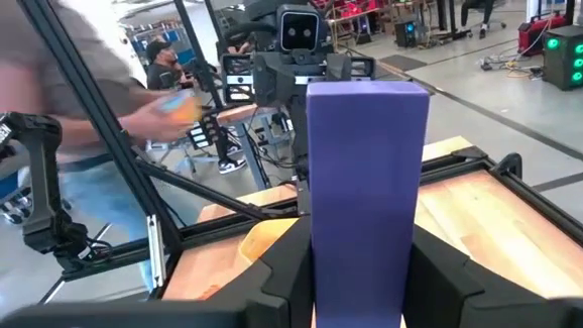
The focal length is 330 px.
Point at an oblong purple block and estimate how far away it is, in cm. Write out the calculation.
Pixel: (363, 192)
Opposite edges: (311, 214), (414, 214)
Span in pixels = 414 - 311 = 103 px
True span ~ 2.4 cm
Depth = focal length * true span / span in pixels = 330 * 2.4 / 103 = 7.7 cm
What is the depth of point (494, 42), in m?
4.895
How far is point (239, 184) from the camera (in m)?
2.779
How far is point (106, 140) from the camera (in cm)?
61.5
